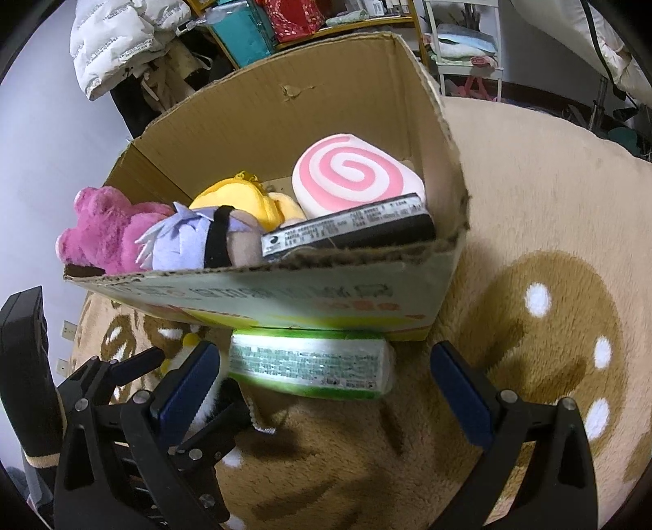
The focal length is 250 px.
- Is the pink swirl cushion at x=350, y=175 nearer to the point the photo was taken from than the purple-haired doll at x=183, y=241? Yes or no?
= No
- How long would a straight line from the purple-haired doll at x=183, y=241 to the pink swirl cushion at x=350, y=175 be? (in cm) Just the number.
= 8.6
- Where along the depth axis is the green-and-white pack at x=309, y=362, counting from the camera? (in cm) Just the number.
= 9.9
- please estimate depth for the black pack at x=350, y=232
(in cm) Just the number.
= 8.7
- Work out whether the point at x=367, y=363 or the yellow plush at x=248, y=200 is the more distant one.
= yellow plush at x=248, y=200
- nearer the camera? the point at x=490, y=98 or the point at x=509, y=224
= point at x=509, y=224
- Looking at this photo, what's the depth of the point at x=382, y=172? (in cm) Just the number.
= 11.5
